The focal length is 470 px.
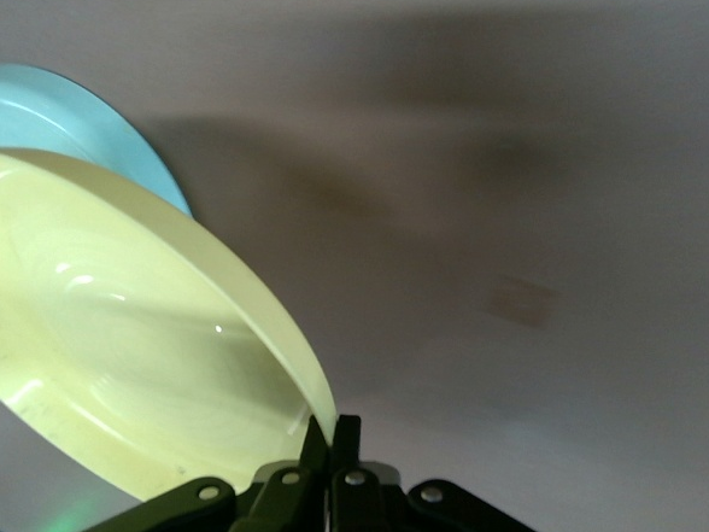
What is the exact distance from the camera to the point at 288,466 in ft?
0.40

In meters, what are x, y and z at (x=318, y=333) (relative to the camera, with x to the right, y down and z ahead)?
(-0.021, 0.040, 0.273)

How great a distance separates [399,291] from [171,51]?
0.519 ft

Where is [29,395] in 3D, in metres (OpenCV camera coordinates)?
(-0.139, 0.055, 0.201)

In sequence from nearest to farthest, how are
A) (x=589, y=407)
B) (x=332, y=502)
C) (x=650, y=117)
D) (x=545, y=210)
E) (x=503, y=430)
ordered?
(x=332, y=502) < (x=650, y=117) < (x=545, y=210) < (x=589, y=407) < (x=503, y=430)

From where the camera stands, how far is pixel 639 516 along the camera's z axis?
26.2 centimetres

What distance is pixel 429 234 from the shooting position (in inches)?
8.69

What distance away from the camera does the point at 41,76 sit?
0.25 meters

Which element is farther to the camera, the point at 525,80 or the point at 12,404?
the point at 12,404

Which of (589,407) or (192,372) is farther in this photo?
(589,407)

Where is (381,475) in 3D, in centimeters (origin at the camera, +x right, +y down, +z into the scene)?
(0.7, 5.7, 12.5)

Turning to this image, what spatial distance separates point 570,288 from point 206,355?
0.16m

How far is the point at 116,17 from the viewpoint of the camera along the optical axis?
0.22 m

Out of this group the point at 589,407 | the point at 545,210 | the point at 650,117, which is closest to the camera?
the point at 650,117

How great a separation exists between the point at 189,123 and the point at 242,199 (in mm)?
45

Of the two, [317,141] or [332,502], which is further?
[317,141]

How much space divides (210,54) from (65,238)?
0.11 m

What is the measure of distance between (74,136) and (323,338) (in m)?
0.17

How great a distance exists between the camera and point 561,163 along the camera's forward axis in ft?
0.61

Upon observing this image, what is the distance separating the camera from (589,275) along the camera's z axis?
0.20 meters

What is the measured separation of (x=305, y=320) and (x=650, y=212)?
18.0cm

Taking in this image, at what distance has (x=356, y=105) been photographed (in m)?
0.20

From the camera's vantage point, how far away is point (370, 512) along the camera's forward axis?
0.10 meters
